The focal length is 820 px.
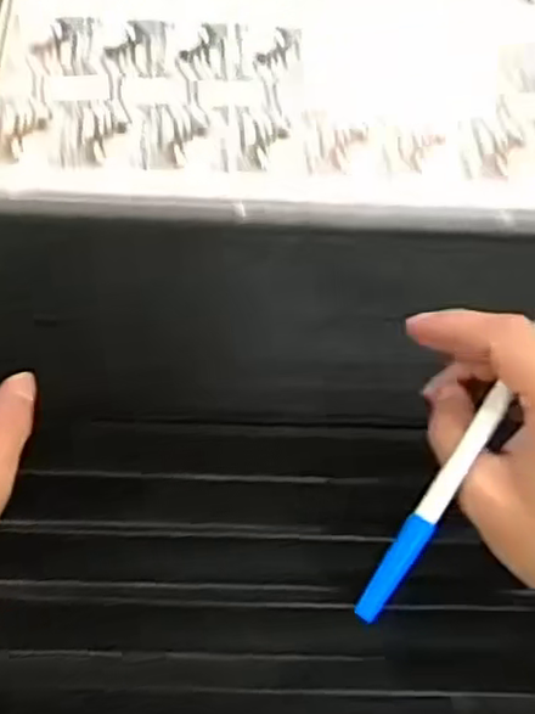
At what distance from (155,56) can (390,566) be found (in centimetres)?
41.0

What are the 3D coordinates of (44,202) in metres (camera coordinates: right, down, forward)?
(-0.139, -0.096, 0.507)

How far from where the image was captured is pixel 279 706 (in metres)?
0.413

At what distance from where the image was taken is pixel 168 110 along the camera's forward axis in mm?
559

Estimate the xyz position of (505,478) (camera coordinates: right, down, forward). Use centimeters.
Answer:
(9.5, 4.9, 33.7)

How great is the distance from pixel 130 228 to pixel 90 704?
0.896 feet

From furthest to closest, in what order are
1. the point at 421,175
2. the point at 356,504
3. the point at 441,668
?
the point at 421,175 → the point at 356,504 → the point at 441,668

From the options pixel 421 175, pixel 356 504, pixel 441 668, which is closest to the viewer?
pixel 441 668

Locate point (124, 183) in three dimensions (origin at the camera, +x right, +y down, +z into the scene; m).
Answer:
(-0.091, -0.110, 0.522)

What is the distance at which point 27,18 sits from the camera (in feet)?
1.953

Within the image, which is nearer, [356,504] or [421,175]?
[356,504]

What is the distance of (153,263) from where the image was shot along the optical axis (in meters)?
0.508

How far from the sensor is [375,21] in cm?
63.3

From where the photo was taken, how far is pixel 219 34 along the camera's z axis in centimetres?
60.4

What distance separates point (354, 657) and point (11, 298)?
11.03 inches

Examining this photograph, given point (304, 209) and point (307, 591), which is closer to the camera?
point (307, 591)

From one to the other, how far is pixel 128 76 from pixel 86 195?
0.367 ft

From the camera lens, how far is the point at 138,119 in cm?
55.3

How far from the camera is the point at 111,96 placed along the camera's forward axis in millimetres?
562

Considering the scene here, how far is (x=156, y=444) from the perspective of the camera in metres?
0.507

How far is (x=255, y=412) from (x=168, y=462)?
6.3 centimetres

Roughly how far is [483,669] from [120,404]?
0.252 metres
